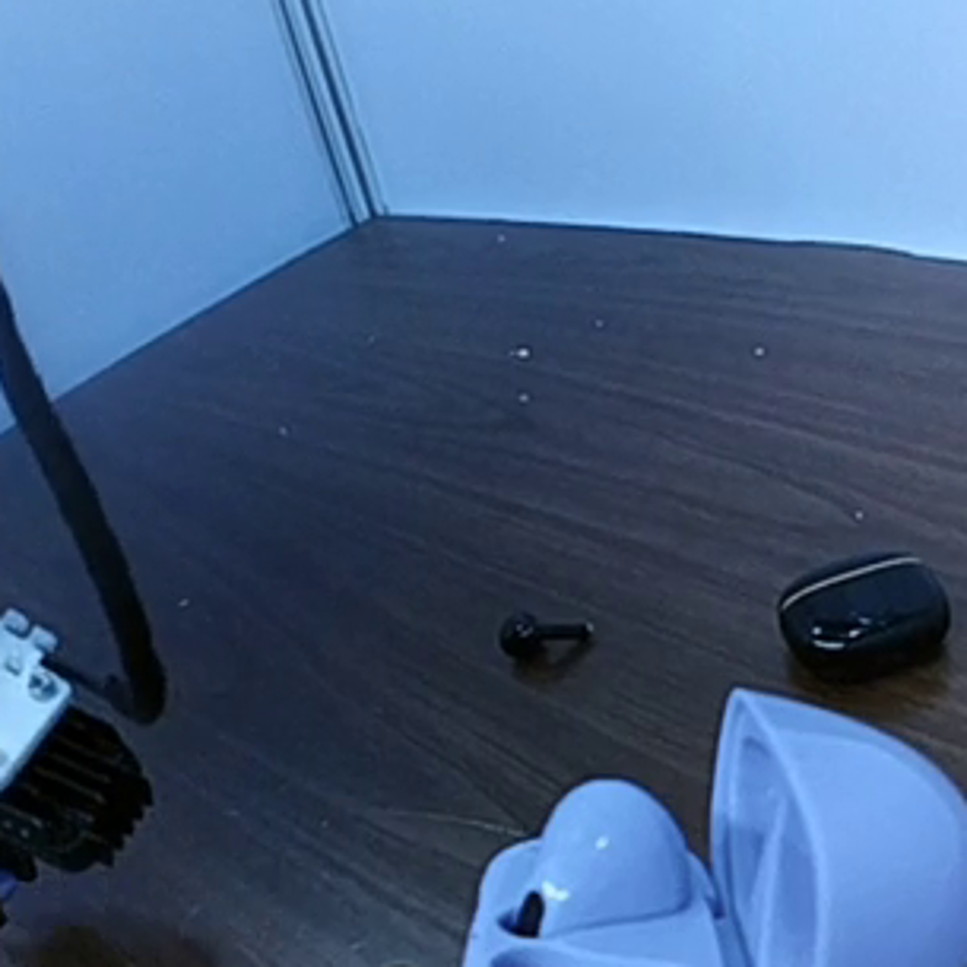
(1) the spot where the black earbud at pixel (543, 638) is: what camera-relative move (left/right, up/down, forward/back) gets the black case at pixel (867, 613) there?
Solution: left: 10.1 cm / down: 1.5 cm / forward: 5.5 cm
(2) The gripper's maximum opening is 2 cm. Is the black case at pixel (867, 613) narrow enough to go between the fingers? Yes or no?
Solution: no
